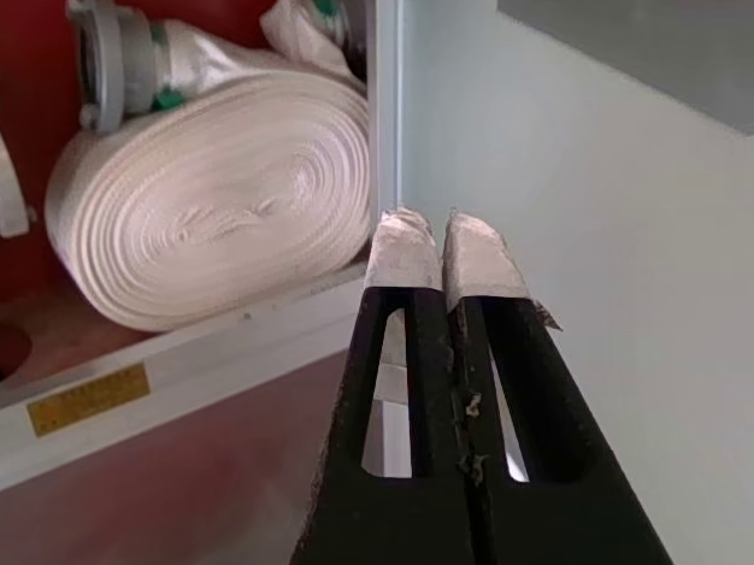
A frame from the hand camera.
**The white hose @ 210,201, length end to end?
(a) 0.172 metres
(b) 0.408 metres
(c) 0.112 metres
(d) 0.265 metres**
d

